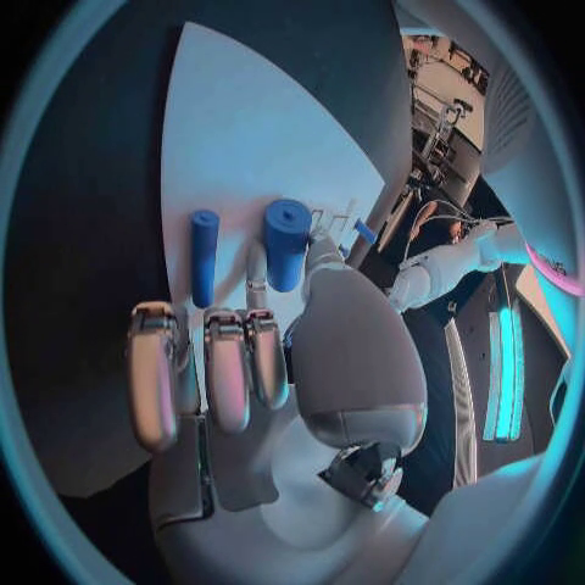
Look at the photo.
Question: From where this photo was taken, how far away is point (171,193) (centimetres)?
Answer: Point (171,193) sits about 6.1 centimetres away.

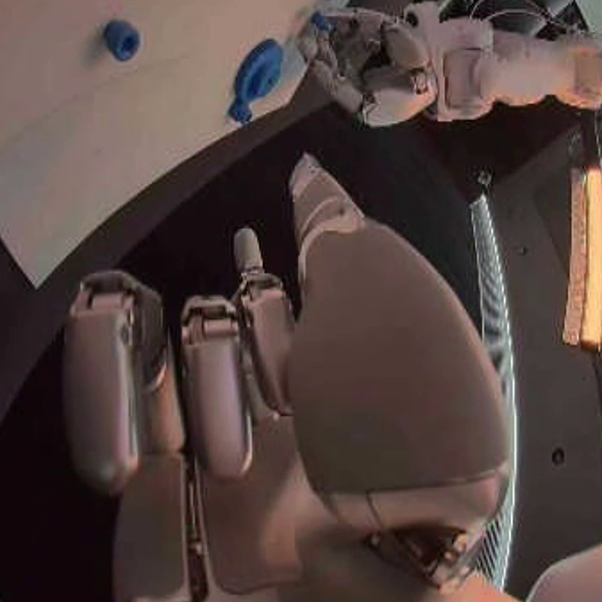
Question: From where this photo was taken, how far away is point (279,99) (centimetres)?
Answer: Point (279,99) sits about 32.2 centimetres away.

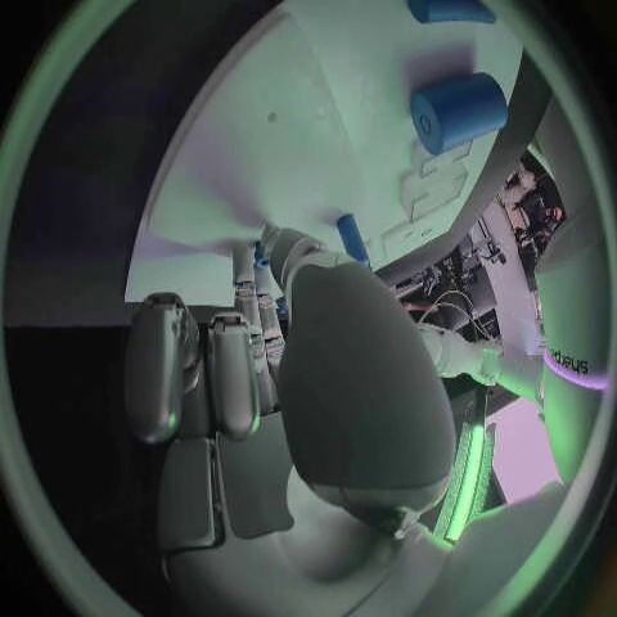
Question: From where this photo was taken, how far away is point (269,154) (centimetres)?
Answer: Point (269,154) sits about 7.7 centimetres away.

